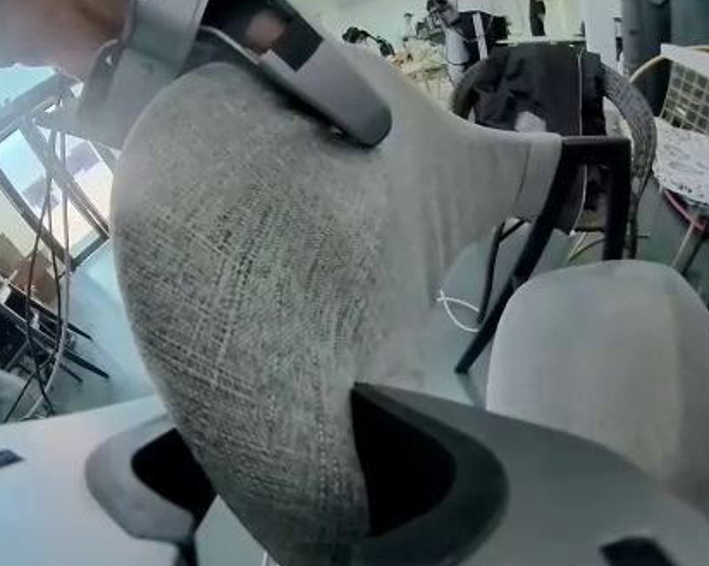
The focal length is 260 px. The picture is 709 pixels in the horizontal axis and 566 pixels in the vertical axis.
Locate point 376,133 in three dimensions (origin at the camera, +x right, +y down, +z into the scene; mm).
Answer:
(14, -80, 129)

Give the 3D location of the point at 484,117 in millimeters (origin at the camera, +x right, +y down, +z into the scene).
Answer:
(361, -419, 592)

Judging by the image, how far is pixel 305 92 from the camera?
0.10 m

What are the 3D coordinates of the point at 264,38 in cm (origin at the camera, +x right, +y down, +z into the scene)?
(-3.6, -11.5, 8.5)

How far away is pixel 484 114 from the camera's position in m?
0.59

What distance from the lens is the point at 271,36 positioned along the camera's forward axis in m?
0.09

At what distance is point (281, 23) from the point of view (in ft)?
0.28

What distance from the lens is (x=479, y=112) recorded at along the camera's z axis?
0.60 m

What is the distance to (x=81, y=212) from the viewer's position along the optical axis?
8.121 ft

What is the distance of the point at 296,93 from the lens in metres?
0.10

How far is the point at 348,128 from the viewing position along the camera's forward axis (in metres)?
0.12

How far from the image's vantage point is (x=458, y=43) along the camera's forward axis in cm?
118.2
